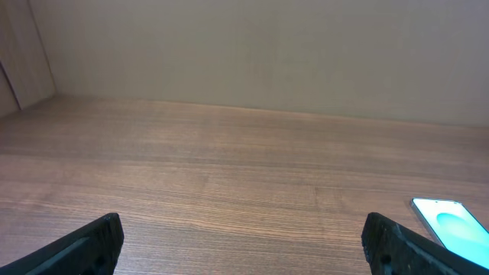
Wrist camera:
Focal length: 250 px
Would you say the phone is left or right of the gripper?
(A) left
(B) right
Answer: (B)
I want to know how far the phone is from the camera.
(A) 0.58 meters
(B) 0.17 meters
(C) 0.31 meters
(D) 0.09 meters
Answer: (C)
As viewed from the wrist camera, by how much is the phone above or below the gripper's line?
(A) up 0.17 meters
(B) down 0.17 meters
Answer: (B)
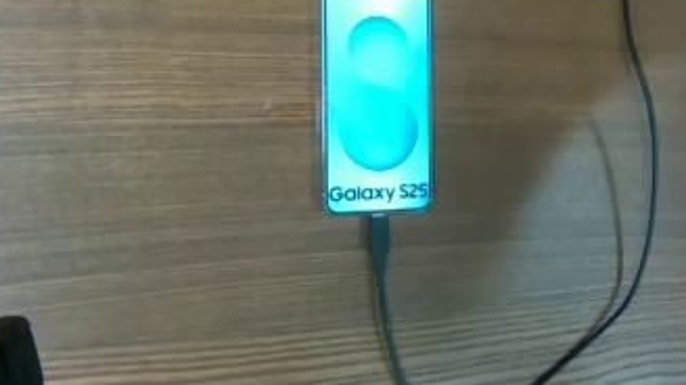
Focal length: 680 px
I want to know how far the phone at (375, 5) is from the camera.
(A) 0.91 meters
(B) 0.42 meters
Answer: (B)
